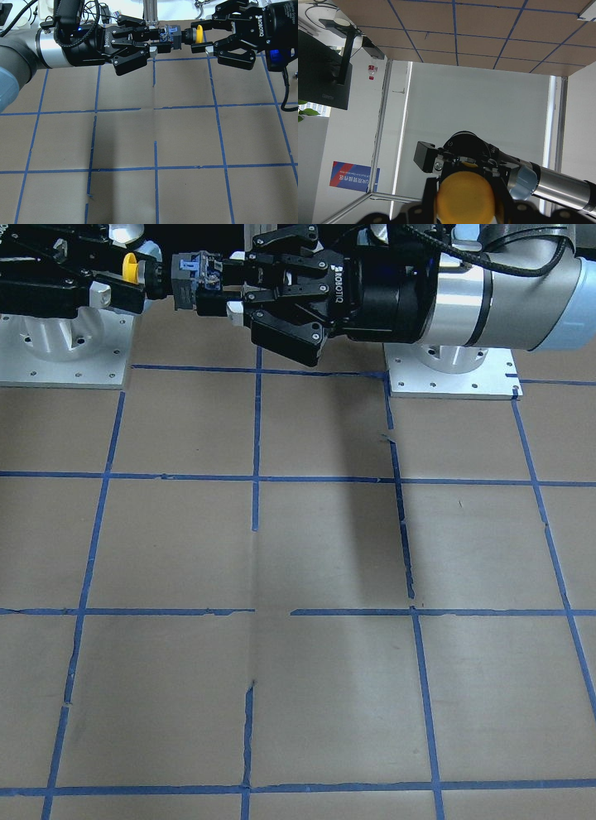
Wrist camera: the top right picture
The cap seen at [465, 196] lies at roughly 0.14 m from the camera.
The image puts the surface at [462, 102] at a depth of 2.54 m.
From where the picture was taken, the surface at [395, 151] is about 2.58 m away.
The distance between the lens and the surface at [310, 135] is 2.78 m.
